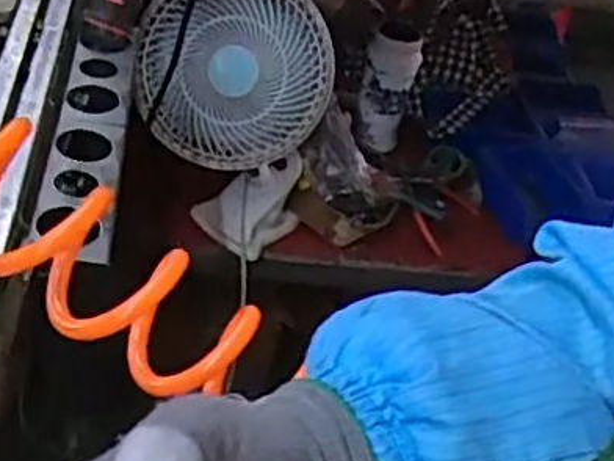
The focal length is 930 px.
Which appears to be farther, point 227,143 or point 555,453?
point 227,143

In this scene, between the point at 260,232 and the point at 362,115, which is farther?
the point at 362,115

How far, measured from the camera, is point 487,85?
1.334 meters

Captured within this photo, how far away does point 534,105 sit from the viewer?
1.348 meters

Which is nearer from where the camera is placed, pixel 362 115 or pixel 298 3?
pixel 298 3

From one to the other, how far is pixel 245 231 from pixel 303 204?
0.092m

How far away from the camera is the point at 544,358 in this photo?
1.112 feet

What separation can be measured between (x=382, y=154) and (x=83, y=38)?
65.0 centimetres

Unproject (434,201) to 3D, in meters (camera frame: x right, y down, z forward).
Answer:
(0.162, -0.038, 1.202)

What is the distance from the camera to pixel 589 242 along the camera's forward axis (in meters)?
0.382

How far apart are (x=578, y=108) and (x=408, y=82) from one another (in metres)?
0.278

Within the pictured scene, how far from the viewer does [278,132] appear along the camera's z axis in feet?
3.209

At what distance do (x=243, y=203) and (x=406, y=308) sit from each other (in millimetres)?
737

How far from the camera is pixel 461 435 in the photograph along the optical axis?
1.039 feet

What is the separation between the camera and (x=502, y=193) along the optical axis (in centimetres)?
117.9

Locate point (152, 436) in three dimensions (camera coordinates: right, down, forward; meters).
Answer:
(-0.041, 0.054, 0.243)

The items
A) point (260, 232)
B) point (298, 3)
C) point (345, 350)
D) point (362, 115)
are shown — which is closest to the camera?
point (345, 350)

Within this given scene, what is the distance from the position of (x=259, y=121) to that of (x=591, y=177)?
1.561 ft

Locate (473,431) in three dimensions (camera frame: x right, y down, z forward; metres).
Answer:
(0.056, 0.068, 0.319)

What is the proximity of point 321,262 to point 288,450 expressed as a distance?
86.2 centimetres

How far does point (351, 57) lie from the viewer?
1306 mm

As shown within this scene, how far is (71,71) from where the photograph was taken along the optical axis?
2.293 feet

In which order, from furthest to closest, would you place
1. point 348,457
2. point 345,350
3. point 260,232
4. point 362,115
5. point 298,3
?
point 362,115 > point 260,232 > point 298,3 > point 345,350 > point 348,457
